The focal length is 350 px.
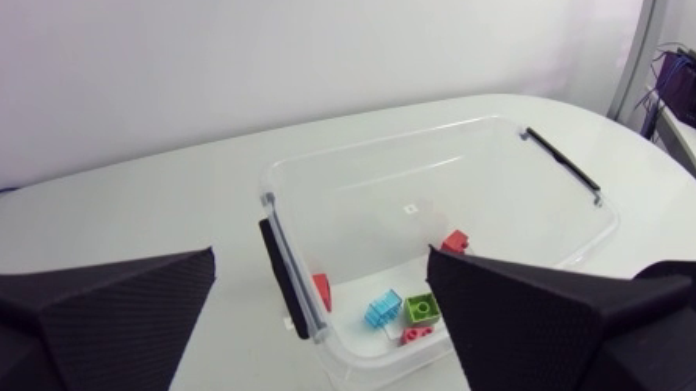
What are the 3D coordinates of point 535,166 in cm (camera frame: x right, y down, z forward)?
(19.7, -2.7, 33.4)

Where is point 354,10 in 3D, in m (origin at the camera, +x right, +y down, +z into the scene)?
(0.015, -0.317, 0.550)

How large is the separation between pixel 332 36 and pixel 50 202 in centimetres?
57.9

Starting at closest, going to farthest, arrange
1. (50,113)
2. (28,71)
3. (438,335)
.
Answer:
1. (438,335)
2. (28,71)
3. (50,113)

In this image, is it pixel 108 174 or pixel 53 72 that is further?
pixel 108 174

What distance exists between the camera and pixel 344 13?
1.798 ft

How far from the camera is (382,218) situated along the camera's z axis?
1.202 ft

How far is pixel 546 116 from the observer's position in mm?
743

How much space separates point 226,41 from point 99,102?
23.8cm

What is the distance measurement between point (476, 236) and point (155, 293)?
0.443 m

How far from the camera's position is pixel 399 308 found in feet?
1.226

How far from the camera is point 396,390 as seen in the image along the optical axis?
316 millimetres

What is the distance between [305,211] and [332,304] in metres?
0.130

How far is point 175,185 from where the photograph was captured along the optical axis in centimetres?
50.9

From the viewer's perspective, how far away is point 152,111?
519mm

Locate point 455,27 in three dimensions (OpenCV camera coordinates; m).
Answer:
(0.232, -0.344, 0.656)

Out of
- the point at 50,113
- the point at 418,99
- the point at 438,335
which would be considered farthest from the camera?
the point at 418,99

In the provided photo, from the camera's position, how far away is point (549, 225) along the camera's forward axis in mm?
332

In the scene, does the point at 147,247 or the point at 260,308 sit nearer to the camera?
the point at 260,308

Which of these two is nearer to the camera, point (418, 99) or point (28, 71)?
point (28, 71)

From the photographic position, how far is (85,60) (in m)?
0.407

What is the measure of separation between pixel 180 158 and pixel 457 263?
57.0cm

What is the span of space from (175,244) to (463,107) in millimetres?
630
